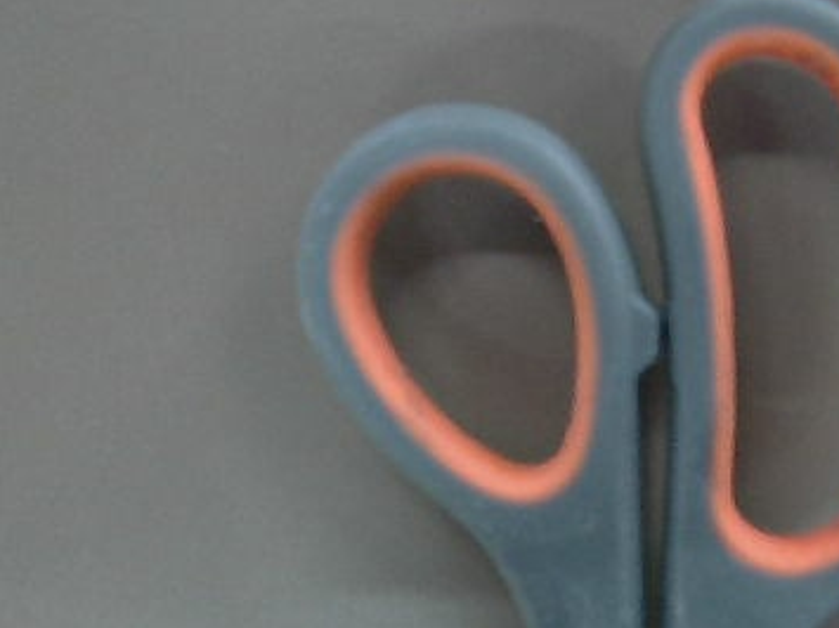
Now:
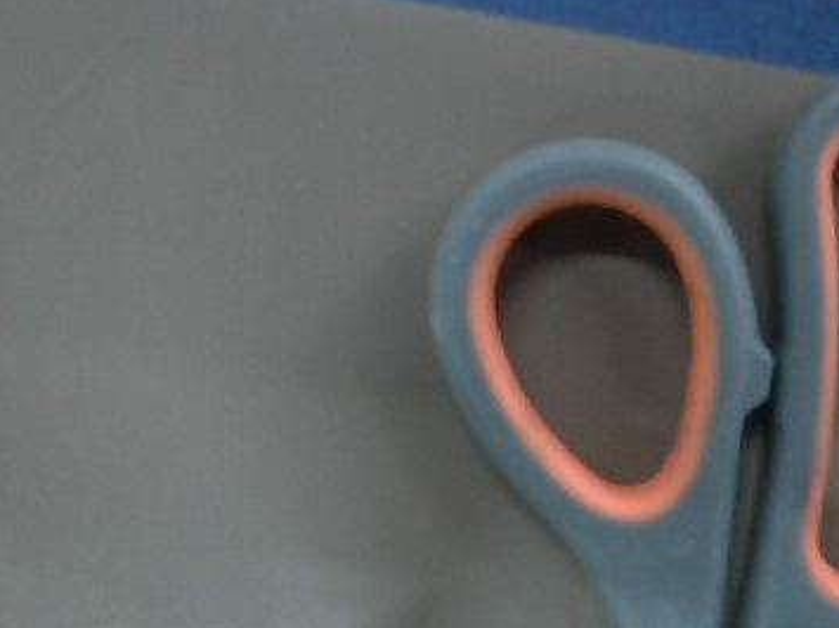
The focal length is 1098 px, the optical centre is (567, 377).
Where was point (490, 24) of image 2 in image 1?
out of view
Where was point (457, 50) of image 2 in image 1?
out of view
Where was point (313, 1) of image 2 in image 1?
out of view
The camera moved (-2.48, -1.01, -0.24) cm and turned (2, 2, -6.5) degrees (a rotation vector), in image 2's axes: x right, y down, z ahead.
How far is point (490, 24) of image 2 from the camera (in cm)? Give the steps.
Match in image 1: out of view, so can't triangulate
Depth by eye ≈ 14.3 cm
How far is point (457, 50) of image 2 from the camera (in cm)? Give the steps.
Match in image 1: out of view, so can't triangulate
Depth by eye ≈ 14.3 cm
